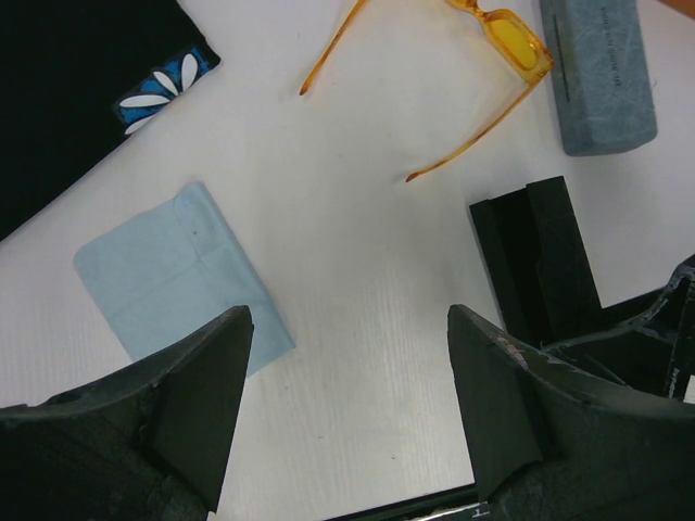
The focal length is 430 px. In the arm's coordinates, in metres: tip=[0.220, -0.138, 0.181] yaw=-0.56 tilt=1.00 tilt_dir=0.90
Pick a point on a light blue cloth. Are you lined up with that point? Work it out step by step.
Light blue cloth: pixel (172, 268)
Where the gripper would land if it went straight down: (312, 310)
Offset right in the picture ≈ -0.100 m
Offset up in the picture ≈ 0.031 m
Picture right, in the arm's axes = (cos(yaw), sin(yaw)) = (cos(-0.56), sin(-0.56)) = (0.847, -0.531)
Picture up, in the arm's axes = (-sin(yaw), cos(yaw)) = (0.531, 0.847)
Move = offset right × picture right + offset up × picture up = -0.100 × (0.847, -0.531) + 0.031 × (0.531, 0.847) = (-0.068, 0.079) m
New position = tip + move = (0.220, -0.138) + (-0.068, 0.079) = (0.152, -0.059) m
Length of the move = √((-0.068)² + 0.079²) = 0.104 m
Lined up (within 0.02 m)? 0.104 ≥ 0.02, so no
